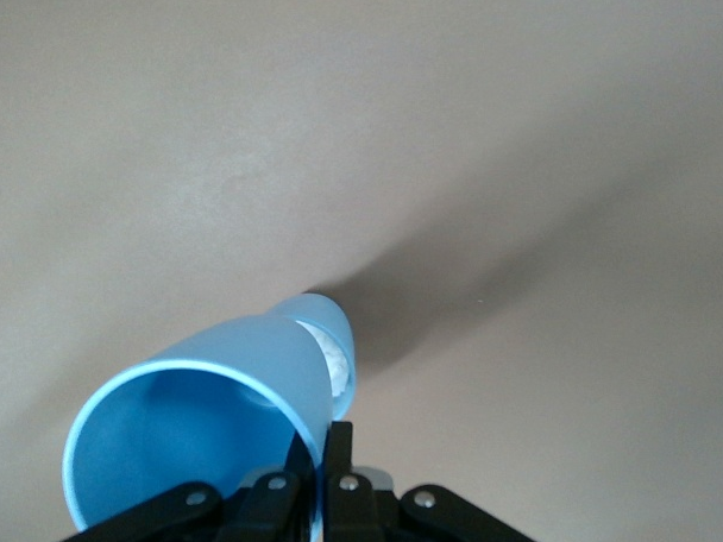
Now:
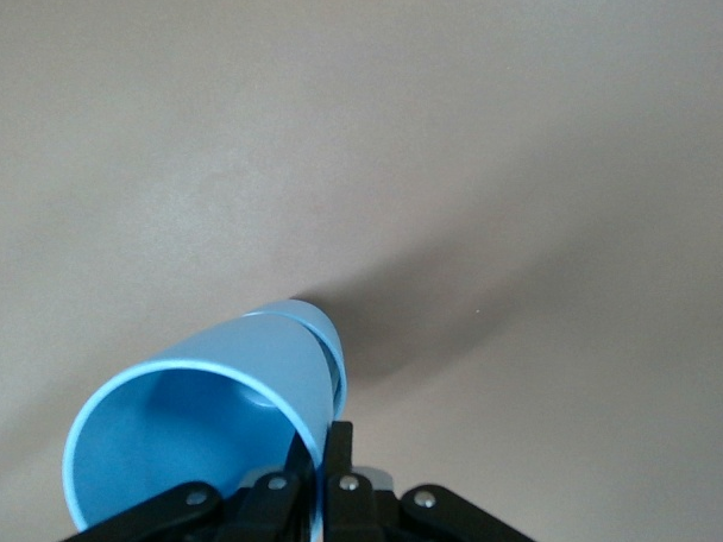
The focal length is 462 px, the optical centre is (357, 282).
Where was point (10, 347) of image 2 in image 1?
[60, 334]
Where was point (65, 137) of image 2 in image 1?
[99, 145]
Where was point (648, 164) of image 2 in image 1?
[645, 160]
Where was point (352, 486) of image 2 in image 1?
on the gripper
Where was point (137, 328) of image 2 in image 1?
[171, 317]
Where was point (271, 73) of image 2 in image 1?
[285, 80]
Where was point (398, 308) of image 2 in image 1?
[407, 297]
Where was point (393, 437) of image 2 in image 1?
[402, 413]
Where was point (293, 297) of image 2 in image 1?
[307, 290]
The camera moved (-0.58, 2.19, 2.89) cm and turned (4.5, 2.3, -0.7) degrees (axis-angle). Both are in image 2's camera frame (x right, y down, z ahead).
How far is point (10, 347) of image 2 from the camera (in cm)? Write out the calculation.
Same point in image 1: (60, 334)
Lens distortion: small
Without the rotation = (60, 334) rotated by (-4.5, -2.3, 0.7) degrees = (28, 369)
Shift in y = 369 - 347 = 22 px
Pixels from centre = 369 - 282 = 87 px
Depth = (focal length * move down - pixels from centre * move ahead) / shift = (462 * 2.19 - 87 * 2.89) / 22 = (1011.78 - 251.43) / 22 = 760.35 / 22 = 34.6 cm
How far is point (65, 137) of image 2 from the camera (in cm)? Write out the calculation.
Same point in image 1: (99, 145)
Lens distortion: small
Without the rotation = (99, 145) rotated by (-4.5, -2.3, 0.7) degrees = (81, 178)
Shift in y = 178 - 137 = 41 px
Pixels from centre = 178 - 282 = -104 px
Depth = (focal length * move down - pixels from centre * move ahead) / shift = (462 * 2.19 - (-104) * 2.89) / 41 = (1011.78 - (-300.56)) / 41 = 1312.34 / 41 = 32.0 cm
